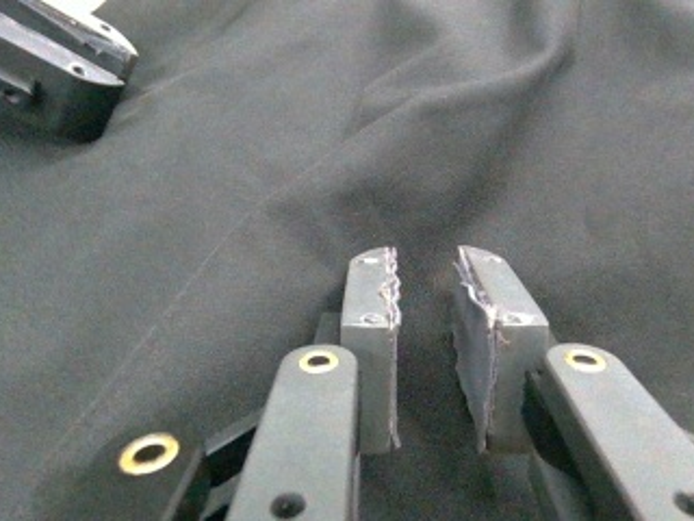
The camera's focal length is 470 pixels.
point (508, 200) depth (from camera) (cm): 14
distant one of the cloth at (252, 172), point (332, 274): cloth at (252, 172)
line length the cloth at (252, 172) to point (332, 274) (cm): 5
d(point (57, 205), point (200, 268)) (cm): 7
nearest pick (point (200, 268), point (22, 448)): point (22, 448)
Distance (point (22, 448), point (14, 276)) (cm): 6
